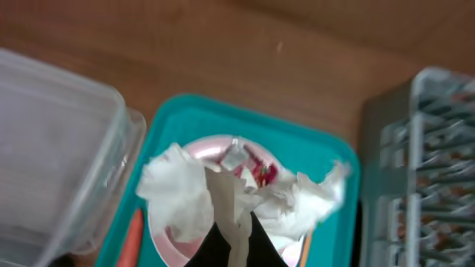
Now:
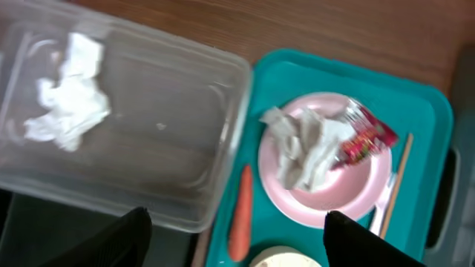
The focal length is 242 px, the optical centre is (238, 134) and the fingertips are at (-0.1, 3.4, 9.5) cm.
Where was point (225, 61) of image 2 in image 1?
[92, 90]
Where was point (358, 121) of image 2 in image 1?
[245, 161]
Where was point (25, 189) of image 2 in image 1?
out of view
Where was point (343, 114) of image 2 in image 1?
[227, 154]
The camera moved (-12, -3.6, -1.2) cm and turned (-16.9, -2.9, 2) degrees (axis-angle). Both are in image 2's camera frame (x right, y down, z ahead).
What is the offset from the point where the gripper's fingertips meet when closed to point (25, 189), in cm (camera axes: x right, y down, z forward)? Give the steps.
In image 1: out of view, so can't triangulate
Depth ≈ 22.7 cm
Right of the camera ≈ -20.2 cm
Down from the camera ≈ 5.2 cm
From the fingertips = (right, down, depth) - fingertips = (-20.2, 5.2, 22.7) - (-0.1, 3.4, 9.5) = (-20.1, 1.8, 13.2) cm
Is that point where the fingertips would close? no
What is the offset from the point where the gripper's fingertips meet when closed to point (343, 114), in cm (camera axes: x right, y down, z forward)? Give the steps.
In image 1: (227, 154)
Lens distortion: small
Corrected for the turn = (227, 154) rotated by (16.9, 2.9, -2) degrees = (239, 82)
Shift in x = 239 - 343 = -104 px
Pixels from centre = 239 - 238 = 1 px
Depth = (focal length · move right - pixels from centre · move ahead) / shift = (242 · (-12) - 1 · (-1.2)) / (-104) = (-2904 - (-1.2)) / (-104) = -2902.8 / (-104) = 27.9 cm
Right of the camera = (x - centre x) · depth / focal length = (343 - 238) · 27.9 / 242 = 12.1 cm
Down from the camera = (y - centre y) · depth / focal length = (114 - 134) · 27.9 / 242 = -2.3 cm
From the fingertips = (right, down, depth) - fingertips = (12.1, -2.3, 27.9) - (-0.1, 3.4, 9.5) = (12.2, -5.7, 18.4) cm
Is that point where the fingertips would close? no
